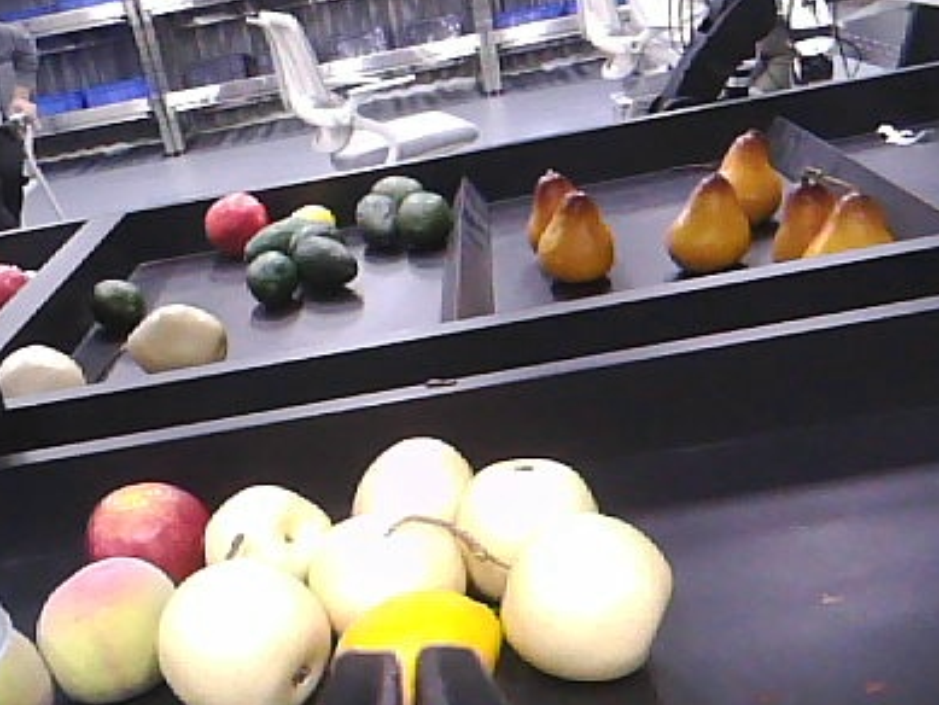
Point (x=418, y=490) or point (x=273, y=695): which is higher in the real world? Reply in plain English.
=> Point (x=418, y=490) is higher.
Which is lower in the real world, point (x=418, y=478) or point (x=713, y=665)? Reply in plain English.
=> Point (x=713, y=665) is lower.
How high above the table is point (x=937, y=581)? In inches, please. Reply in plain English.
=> It's 0.0 inches up.
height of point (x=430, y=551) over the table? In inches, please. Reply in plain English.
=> It's 2.2 inches up.
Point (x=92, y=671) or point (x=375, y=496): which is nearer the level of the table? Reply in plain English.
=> It's point (x=92, y=671).
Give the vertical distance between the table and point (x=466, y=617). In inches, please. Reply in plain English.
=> Its height is 1.9 inches.
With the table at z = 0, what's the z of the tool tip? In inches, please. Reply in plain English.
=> The tips are 11.3 inches up.
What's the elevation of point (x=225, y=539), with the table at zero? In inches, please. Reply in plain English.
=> Its height is 2.3 inches.
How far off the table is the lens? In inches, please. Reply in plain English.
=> The camera is at 14.2 inches.
